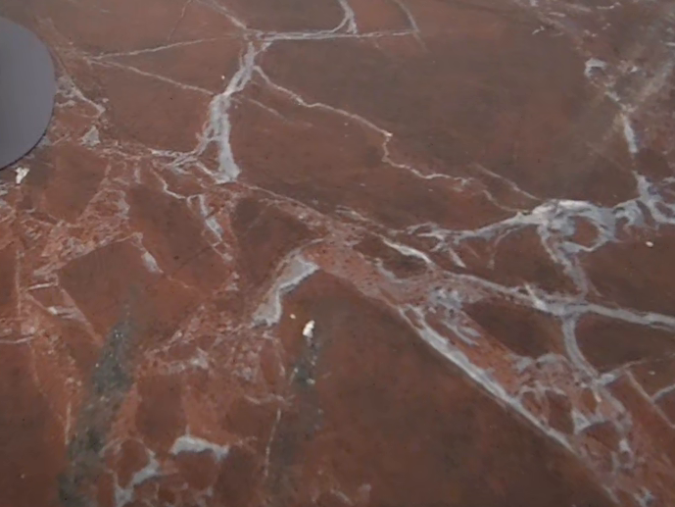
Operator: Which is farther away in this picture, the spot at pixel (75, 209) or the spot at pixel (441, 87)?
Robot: I think the spot at pixel (441, 87).
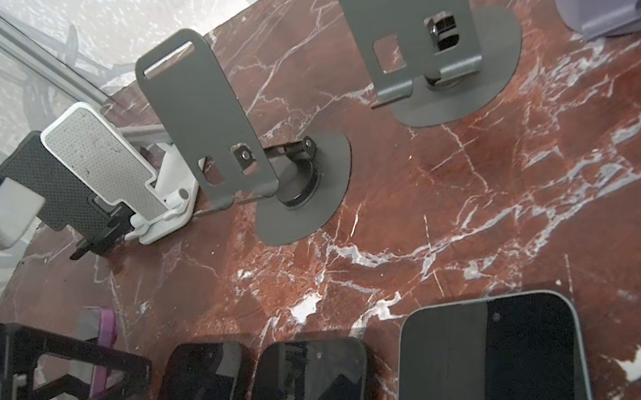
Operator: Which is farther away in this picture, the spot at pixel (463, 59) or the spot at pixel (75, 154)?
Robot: I think the spot at pixel (75, 154).
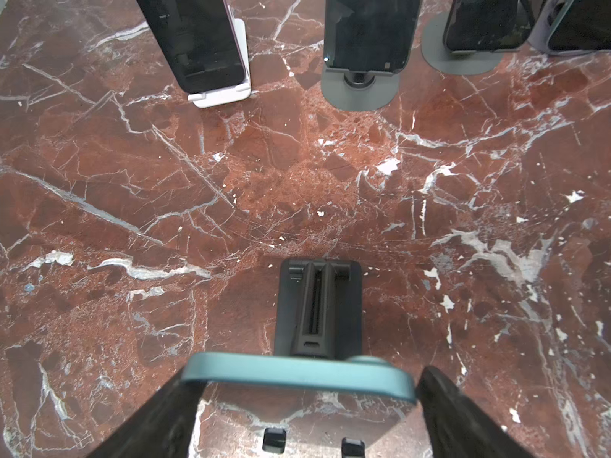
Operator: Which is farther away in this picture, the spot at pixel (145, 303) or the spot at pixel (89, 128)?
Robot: I think the spot at pixel (89, 128).
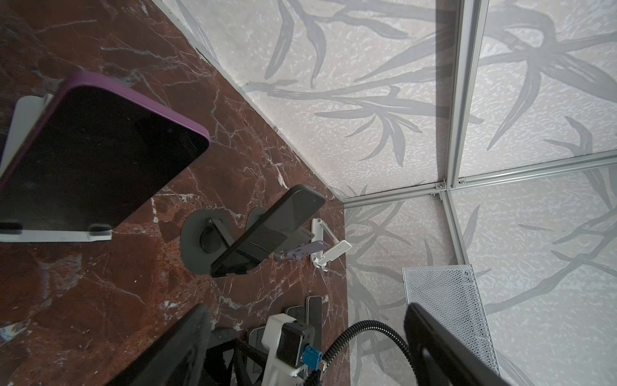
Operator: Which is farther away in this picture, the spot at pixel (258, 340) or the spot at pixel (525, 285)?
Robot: I think the spot at pixel (525, 285).
